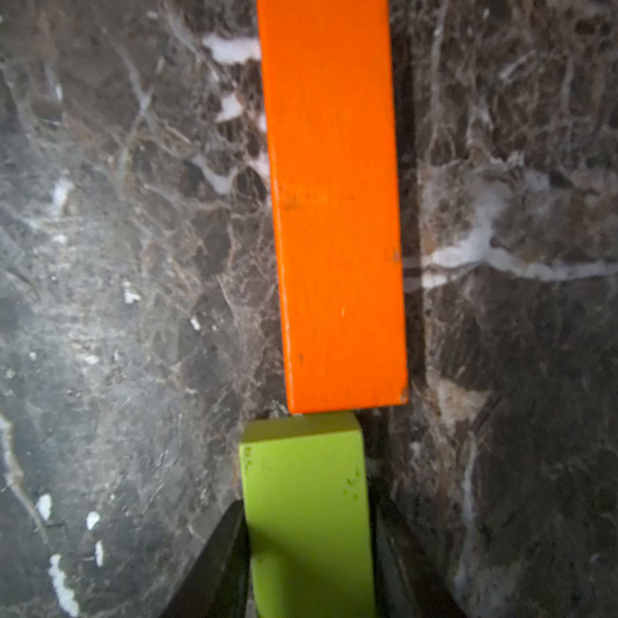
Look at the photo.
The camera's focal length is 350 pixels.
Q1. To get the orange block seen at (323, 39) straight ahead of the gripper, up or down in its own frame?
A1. Up.

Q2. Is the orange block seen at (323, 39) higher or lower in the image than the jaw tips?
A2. Higher.

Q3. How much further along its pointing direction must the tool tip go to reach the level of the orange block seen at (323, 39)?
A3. 1.2 inches.

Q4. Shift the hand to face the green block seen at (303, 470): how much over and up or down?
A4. 0.1 inches to the left, then 0.8 inches up.

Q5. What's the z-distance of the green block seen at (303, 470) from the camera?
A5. 3.2 inches.

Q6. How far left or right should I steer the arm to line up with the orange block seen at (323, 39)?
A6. 0.1 inches to the right.

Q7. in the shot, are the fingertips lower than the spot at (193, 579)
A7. No.

